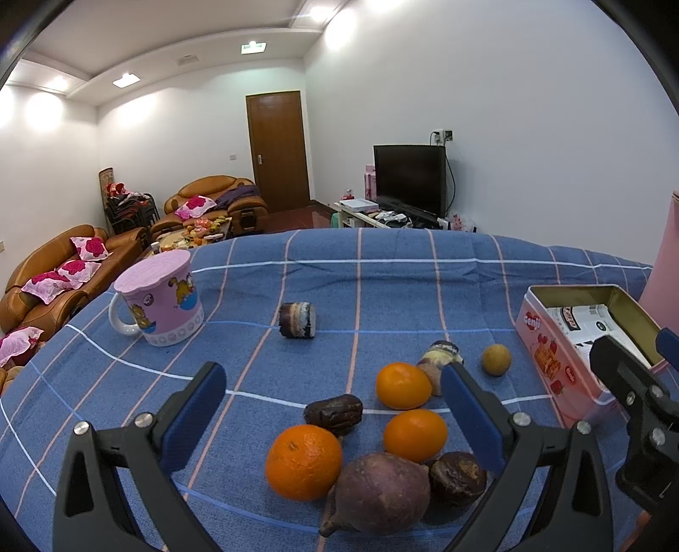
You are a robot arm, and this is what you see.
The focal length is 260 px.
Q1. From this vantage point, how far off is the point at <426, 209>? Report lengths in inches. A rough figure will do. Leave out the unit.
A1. 61

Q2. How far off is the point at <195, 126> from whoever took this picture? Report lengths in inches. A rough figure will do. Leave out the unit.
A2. 119

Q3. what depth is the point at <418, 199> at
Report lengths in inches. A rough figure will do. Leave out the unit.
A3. 62

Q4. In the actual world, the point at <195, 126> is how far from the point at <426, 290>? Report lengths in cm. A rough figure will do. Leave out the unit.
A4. 435

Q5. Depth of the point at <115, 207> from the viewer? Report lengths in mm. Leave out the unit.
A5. 2625

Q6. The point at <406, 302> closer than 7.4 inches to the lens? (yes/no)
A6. No.

